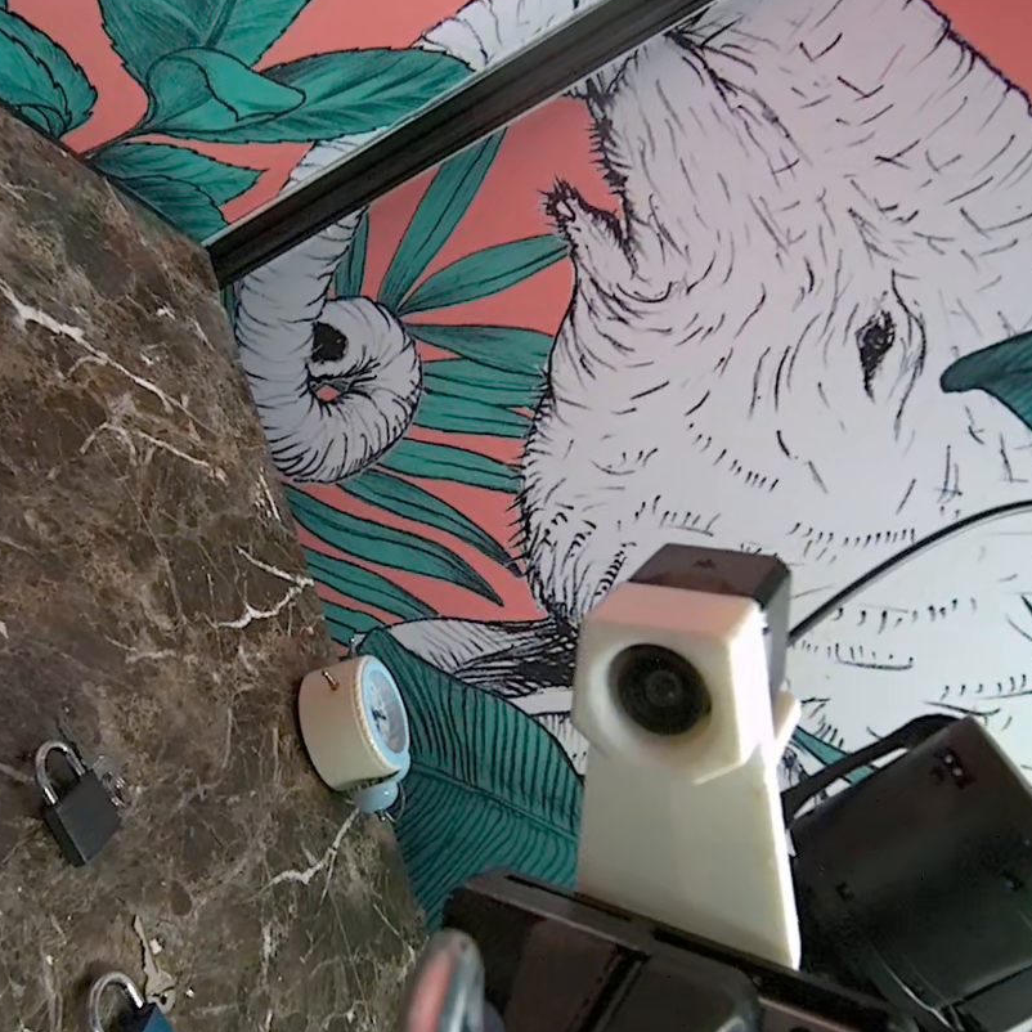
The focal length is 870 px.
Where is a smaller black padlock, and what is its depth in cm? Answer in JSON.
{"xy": [84, 819], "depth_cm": 38.6}
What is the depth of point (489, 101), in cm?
75.4
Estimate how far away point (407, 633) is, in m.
0.789
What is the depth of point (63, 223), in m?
0.565
